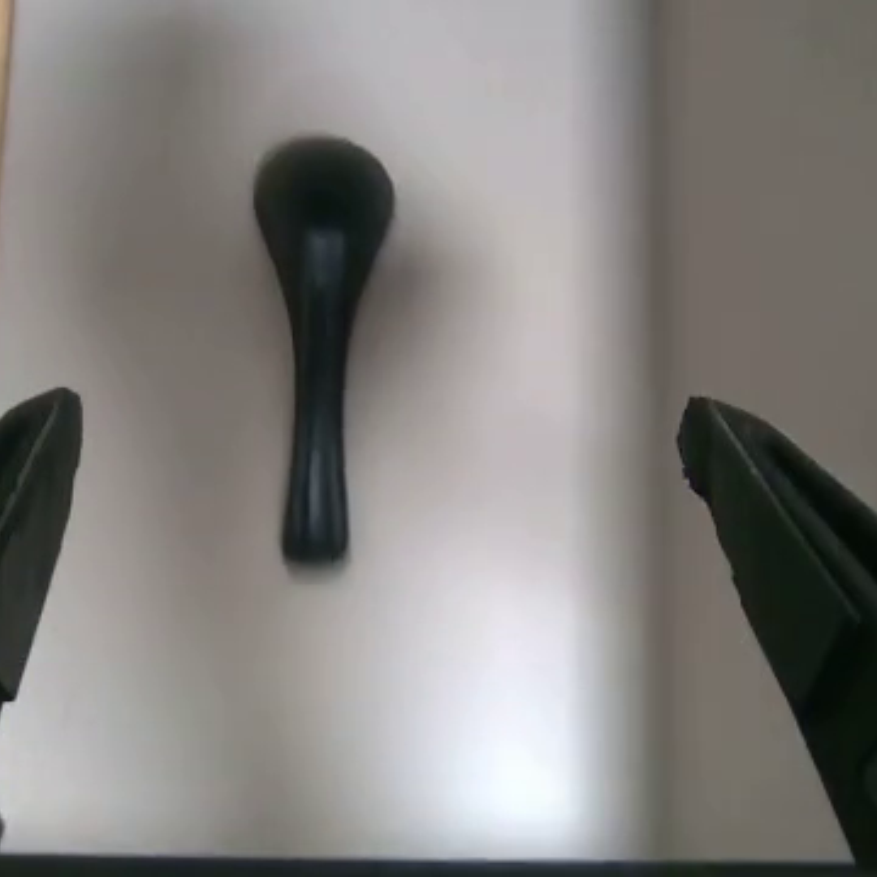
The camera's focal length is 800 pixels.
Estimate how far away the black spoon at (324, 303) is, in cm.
28.2
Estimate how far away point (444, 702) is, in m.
0.282
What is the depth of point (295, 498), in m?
0.279
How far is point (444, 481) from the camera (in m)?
0.283
